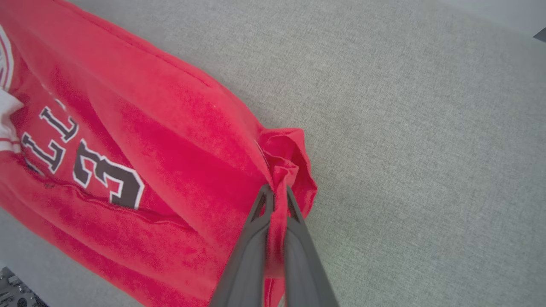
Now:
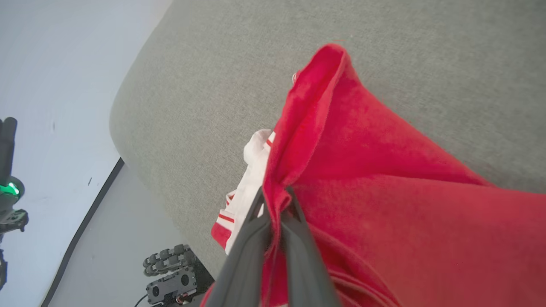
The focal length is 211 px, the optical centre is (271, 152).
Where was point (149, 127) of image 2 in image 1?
out of view
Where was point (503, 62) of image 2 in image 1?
[224, 32]
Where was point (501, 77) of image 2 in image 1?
[220, 43]
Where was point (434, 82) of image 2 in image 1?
[175, 49]
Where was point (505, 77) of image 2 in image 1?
[223, 43]
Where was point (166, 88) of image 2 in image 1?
out of view
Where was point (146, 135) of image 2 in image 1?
out of view
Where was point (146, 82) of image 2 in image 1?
out of view
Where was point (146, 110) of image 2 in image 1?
out of view
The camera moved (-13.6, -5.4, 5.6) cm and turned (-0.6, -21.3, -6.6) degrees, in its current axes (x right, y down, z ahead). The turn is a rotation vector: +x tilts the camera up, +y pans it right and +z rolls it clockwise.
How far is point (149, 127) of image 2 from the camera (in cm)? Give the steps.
Same point in image 1: out of view, so can't triangulate
Depth by eye ≈ 33.7 cm
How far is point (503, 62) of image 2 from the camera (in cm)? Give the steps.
Same point in image 1: (224, 32)
Lens distortion: too large to triangulate
Depth by eye ≈ 15.4 cm
